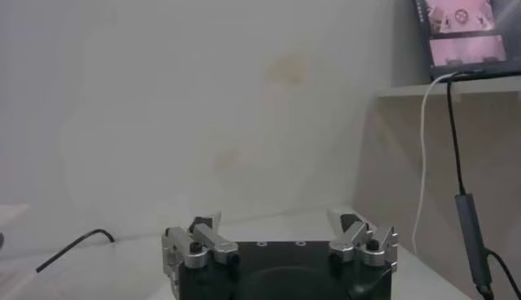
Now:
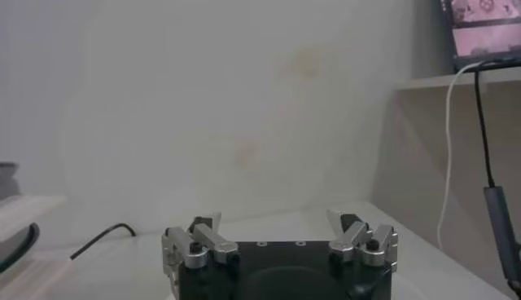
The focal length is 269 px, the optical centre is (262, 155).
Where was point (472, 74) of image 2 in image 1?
[445, 85]
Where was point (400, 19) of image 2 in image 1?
[381, 28]
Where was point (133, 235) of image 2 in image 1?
[112, 240]
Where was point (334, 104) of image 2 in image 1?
[316, 110]
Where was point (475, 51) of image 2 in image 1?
[450, 62]
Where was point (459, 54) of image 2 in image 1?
[435, 64]
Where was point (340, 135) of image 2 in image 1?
[322, 141]
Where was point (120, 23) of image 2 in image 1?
[99, 24]
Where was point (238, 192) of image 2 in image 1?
[219, 197]
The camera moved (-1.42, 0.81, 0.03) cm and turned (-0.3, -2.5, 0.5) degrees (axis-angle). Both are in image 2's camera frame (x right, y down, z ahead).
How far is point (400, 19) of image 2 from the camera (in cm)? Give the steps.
In image 1: (381, 28)
Lens distortion: small
Corrected for the turn = (381, 28) rotated by (0.3, 2.5, -0.5) degrees = (394, 23)
Shift in x = 394 - 400 = -6 px, too small to triangulate
Depth: about 60.0 cm
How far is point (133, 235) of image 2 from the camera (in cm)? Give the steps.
In image 1: (112, 240)
Lens distortion: small
Corrected for the turn = (112, 240) rotated by (0.3, 2.5, -0.5) degrees = (128, 238)
Shift in x = 128 - 133 = -5 px, too small to triangulate
Depth: about 57.7 cm
